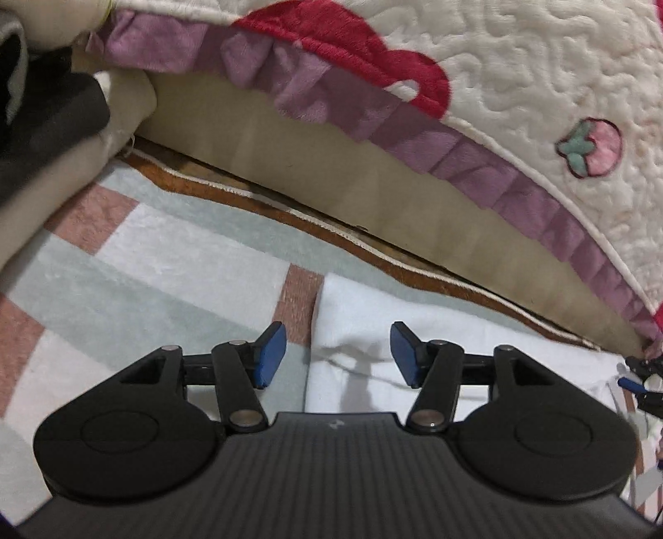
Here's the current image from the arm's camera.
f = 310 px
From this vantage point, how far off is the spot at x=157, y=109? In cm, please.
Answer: 24.2
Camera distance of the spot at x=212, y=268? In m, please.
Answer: 0.210
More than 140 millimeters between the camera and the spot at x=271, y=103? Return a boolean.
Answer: true
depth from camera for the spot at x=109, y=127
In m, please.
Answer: 0.192
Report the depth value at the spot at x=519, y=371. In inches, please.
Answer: 3.1
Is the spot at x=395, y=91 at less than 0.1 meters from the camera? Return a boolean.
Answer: false
